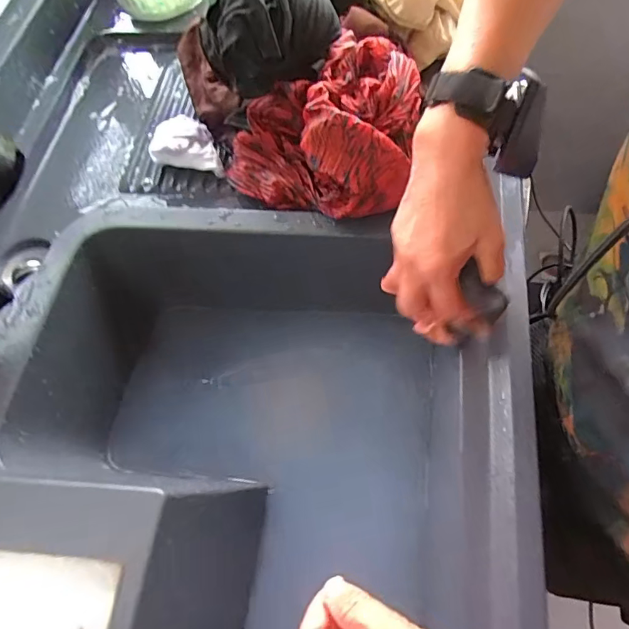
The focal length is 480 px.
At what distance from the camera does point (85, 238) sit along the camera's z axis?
54.1cm

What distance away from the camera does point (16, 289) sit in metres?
0.56

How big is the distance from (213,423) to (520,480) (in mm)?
376

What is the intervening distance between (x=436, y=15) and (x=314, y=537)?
621 millimetres

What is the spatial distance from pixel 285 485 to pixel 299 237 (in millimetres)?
298

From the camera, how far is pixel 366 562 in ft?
1.85

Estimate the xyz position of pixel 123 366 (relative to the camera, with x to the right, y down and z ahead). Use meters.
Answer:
(-0.208, 0.054, 0.600)

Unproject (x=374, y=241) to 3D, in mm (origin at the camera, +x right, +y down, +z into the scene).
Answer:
(64, -77, 496)

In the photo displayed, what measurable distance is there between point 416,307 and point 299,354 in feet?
0.89

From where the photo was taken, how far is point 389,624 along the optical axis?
0.28 meters

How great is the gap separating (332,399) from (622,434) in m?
0.38

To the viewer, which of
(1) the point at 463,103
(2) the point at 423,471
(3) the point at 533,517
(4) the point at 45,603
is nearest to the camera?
(1) the point at 463,103

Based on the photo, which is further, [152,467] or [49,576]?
[152,467]

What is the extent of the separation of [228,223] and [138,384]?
220 millimetres

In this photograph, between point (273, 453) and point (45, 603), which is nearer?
point (45, 603)

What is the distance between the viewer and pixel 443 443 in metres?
0.57

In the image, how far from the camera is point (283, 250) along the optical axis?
1.750ft

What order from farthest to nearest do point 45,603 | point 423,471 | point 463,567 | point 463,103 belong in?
point 423,471 > point 463,567 > point 45,603 > point 463,103

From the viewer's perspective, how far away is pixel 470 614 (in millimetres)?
496

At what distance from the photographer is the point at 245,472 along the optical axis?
0.61 meters

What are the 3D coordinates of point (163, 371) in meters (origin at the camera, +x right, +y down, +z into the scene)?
(-0.169, 0.062, 0.613)

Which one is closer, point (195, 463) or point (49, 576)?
point (49, 576)

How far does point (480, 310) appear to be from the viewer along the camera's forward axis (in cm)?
37.2
